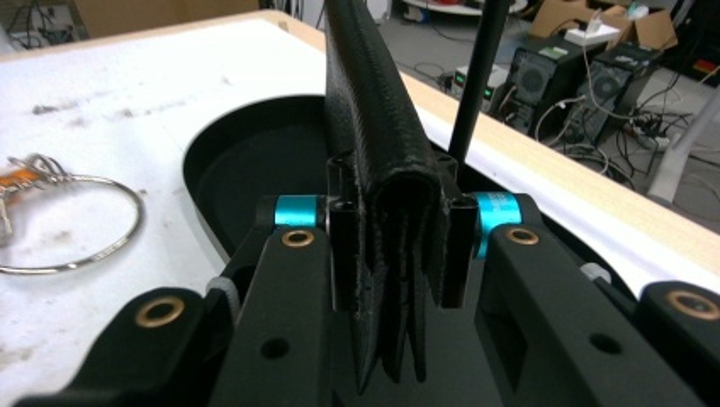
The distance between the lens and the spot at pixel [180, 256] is 0.213 meters.
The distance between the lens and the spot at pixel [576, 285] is 0.061 meters.
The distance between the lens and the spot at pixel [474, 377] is 0.171 meters.
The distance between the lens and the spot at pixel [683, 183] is 1.326 meters.
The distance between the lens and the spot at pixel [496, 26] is 0.172 meters.
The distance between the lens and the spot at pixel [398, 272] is 0.096 meters.
